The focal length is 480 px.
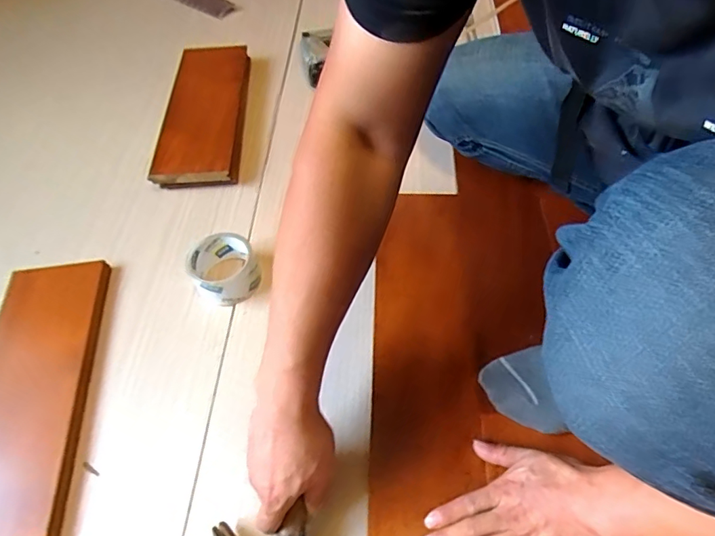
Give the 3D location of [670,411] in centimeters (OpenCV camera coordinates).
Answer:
(10.0, 4.6, 14.7)

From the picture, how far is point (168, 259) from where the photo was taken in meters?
0.74

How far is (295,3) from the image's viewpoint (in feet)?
4.10

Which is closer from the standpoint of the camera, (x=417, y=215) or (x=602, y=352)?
(x=602, y=352)

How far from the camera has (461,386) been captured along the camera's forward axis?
563 mm

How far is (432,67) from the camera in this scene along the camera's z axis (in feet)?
1.22

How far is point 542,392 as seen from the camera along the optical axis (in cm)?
51.5

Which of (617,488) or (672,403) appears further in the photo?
(617,488)

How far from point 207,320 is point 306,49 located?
0.59 metres

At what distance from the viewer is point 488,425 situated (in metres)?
0.53

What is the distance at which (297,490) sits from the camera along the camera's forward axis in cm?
42.7

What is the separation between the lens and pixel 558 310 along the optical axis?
189 mm

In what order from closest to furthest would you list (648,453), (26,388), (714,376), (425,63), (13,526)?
1. (714,376)
2. (648,453)
3. (425,63)
4. (13,526)
5. (26,388)

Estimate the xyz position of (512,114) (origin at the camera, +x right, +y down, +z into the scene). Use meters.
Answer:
(0.207, -0.204, 0.646)

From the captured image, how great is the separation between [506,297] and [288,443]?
37.3 cm

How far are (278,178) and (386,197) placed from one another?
1.458 ft

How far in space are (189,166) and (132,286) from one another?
22.1cm

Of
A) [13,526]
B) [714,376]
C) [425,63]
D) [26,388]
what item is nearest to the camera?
[714,376]

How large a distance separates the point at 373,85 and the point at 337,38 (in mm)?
45

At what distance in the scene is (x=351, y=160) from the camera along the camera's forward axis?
0.40 metres

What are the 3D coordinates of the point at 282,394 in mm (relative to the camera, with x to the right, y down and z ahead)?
(-65, 111, 418)

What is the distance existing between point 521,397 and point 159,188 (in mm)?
663

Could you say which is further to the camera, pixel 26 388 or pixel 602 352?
pixel 26 388
